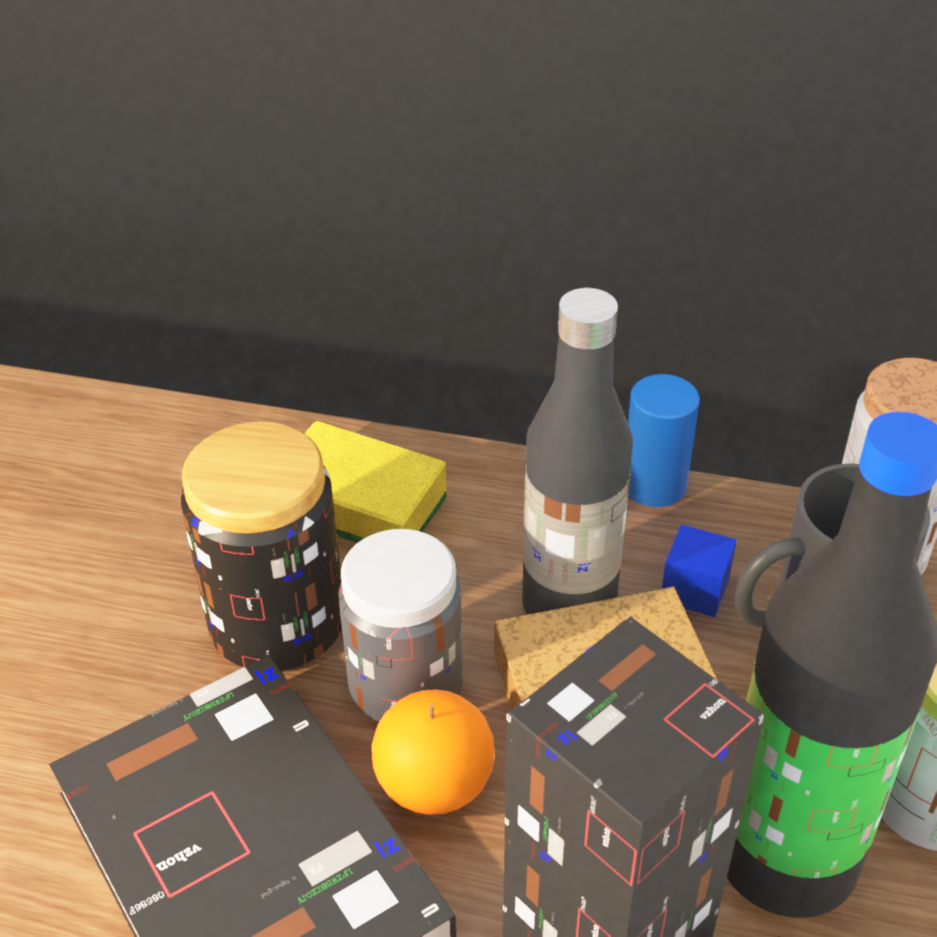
Guess how far the bottle at pixel (840, 685) is from the lens. Use centimetres.
57.8 cm
Guess how far the cylinder at pixel (661, 438) is from the lens. Use centimetres.
88.0 cm
Guess how far the block at pixel (699, 569) is from the lens. Use centimetres.
83.5 cm
